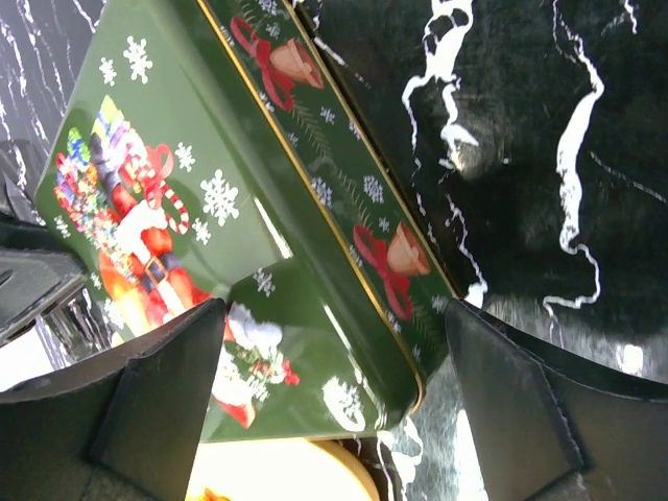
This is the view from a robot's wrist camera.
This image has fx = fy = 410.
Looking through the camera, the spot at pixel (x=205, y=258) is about 149 millimeters away.
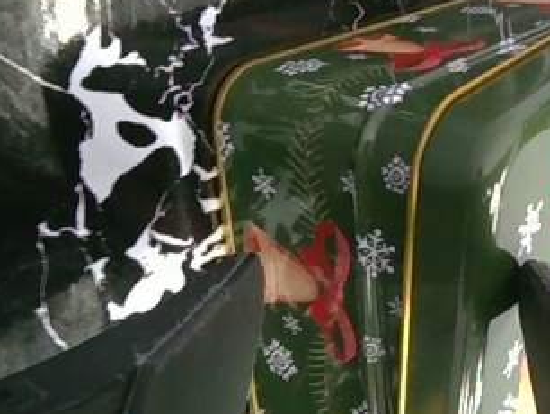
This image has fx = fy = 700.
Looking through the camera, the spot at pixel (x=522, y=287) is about 137 millimeters away.
